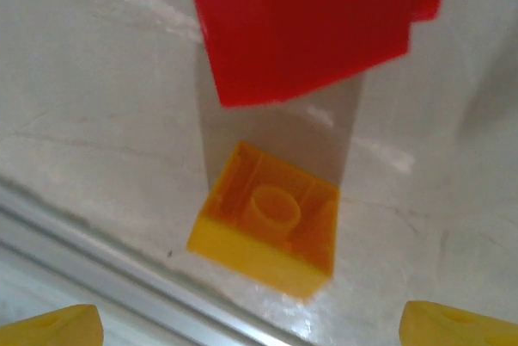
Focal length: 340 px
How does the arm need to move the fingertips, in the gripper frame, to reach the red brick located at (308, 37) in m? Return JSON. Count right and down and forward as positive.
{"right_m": 0.007, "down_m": -0.071, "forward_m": -0.018}

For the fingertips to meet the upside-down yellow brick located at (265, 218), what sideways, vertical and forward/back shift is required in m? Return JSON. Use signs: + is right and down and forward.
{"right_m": 0.004, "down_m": -0.032, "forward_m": 0.001}

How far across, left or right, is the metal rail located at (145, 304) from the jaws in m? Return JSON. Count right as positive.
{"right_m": -0.050}

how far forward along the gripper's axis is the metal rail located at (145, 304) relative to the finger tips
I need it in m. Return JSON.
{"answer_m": 0.057}

